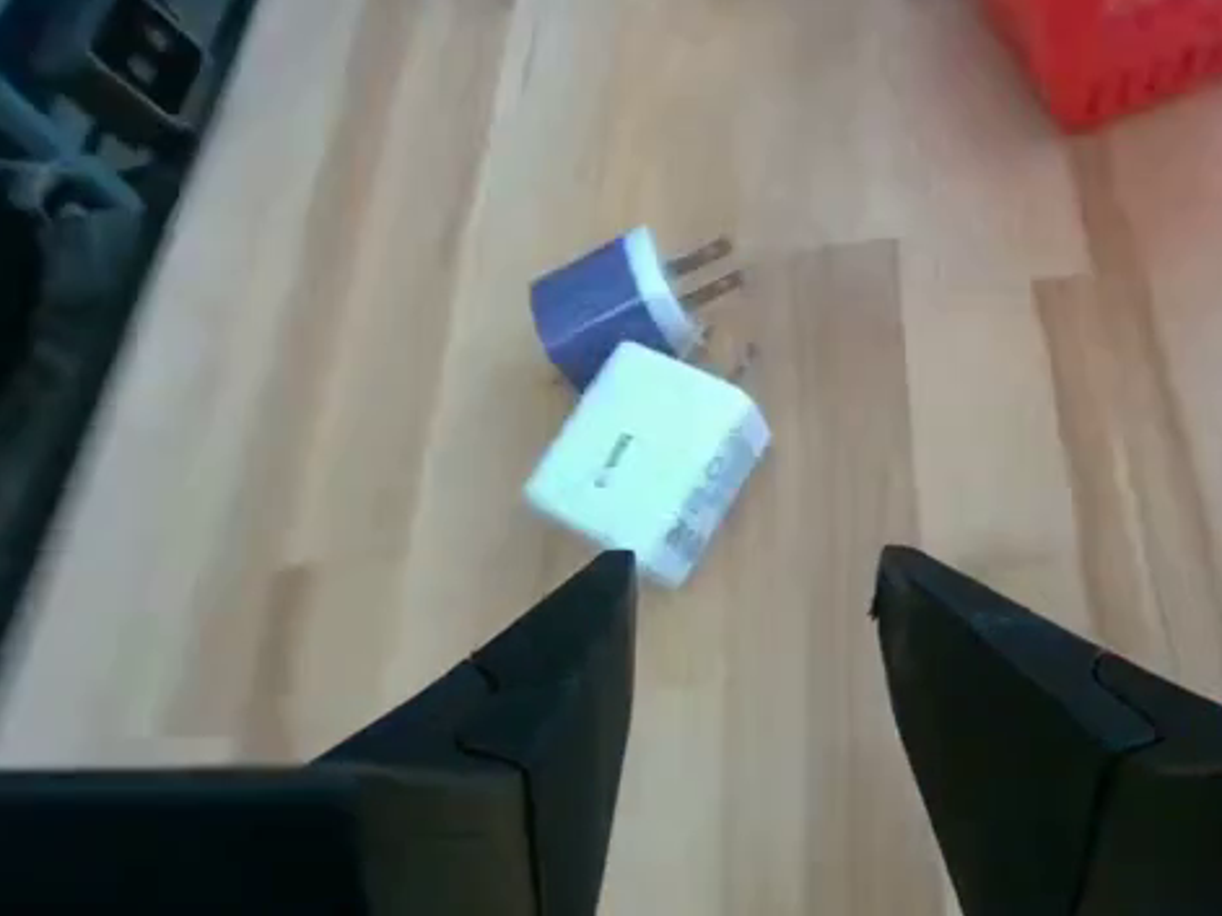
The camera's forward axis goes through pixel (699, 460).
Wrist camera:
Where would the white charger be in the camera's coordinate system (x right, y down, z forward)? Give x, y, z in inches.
(-0.3, -0.1, 7.4)
